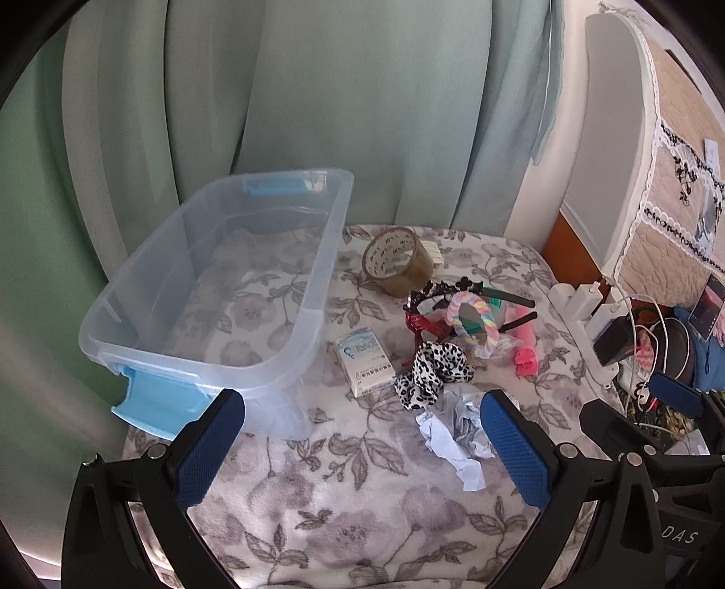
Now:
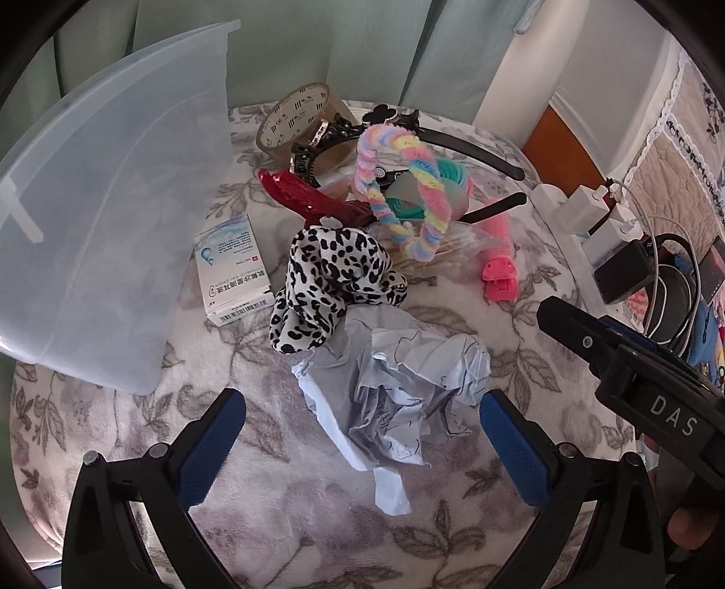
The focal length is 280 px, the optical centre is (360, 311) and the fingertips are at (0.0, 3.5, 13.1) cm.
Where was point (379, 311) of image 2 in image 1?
[460, 386]
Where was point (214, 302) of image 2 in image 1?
[360, 382]
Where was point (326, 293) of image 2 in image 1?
[437, 377]
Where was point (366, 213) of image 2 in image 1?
[452, 332]
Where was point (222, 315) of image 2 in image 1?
[364, 390]
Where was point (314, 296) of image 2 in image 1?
[431, 378]
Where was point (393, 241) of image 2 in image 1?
[467, 347]
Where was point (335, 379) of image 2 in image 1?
[444, 419]
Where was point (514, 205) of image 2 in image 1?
[532, 318]
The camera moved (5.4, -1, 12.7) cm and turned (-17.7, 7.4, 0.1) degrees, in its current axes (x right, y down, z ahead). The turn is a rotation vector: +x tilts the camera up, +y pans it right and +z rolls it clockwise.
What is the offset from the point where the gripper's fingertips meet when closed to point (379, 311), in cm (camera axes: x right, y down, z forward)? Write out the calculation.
Match in image 1: (460, 386)
Lens distortion: too large to triangulate
Depth ≈ 15.1 cm
Right of the camera = (x - centre x) * depth / focal length = (379 - 360) * 15.1 / 280 = 1.0 cm
Down from the camera = (y - centre y) * depth / focal length = (311 - 311) * 15.1 / 280 = 0.0 cm
From the fingertips = (right, down, depth) - fingertips = (1.0, 0.0, 15.1) - (0.0, 3.5, 13.1) = (1.0, -3.5, 2.0) cm
Between the fingers? no
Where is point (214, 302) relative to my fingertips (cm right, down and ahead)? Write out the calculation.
Match in image 1: (360, 382)
Lens distortion: too large to triangulate
Depth ≈ 15.5 cm
Right of the camera ≈ -9.0 cm
Down from the camera ≈ -0.6 cm
From the fingertips = (right, down, depth) - fingertips = (-9.0, -0.6, 15.5) - (0.0, 3.5, 13.1) = (-9.0, -4.1, 2.4) cm
Between the fingers? no
